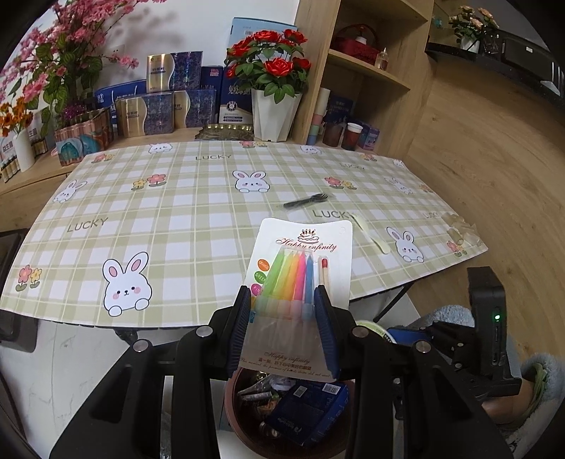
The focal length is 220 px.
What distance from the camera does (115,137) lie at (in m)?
0.628

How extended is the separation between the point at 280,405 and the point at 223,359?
424mm

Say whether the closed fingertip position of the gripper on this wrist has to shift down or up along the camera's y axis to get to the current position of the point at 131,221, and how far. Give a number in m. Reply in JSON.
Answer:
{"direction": "up", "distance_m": 0.056}

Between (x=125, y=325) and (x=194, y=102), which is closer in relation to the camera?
(x=125, y=325)

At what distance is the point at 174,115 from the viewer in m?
0.684

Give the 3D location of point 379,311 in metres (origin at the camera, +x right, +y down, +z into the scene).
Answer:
(0.416, 0.325, 0.817)

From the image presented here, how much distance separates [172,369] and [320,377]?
0.097 meters

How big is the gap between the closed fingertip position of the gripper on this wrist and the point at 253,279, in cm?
1.9

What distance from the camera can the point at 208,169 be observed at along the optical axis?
0.449m

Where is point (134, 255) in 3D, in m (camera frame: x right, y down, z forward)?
(-0.202, 0.029, 0.250)

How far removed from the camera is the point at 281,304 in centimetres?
12.3

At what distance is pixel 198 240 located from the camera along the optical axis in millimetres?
295

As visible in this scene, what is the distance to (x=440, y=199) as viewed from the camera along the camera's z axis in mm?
634

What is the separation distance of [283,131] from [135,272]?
65.6cm

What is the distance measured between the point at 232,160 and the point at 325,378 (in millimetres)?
494

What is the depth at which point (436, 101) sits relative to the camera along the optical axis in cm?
61.3

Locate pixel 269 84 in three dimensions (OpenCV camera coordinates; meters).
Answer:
(-0.033, -0.430, 0.516)

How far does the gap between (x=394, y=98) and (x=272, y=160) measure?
672 millimetres

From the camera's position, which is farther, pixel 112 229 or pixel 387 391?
pixel 112 229

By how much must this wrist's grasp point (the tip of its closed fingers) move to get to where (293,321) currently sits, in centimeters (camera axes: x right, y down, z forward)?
(0.8, 1.7, -0.9)

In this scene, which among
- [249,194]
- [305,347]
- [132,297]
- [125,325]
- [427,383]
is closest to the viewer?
[427,383]

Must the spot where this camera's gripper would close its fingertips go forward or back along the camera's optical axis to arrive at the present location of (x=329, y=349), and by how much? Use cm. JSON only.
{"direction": "back", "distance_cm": 5.2}

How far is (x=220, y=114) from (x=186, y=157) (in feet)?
1.436

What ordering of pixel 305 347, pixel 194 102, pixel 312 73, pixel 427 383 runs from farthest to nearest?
pixel 194 102, pixel 312 73, pixel 305 347, pixel 427 383

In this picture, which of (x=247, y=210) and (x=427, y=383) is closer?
(x=427, y=383)

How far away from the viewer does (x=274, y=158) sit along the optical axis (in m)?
0.545

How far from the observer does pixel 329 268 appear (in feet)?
0.445
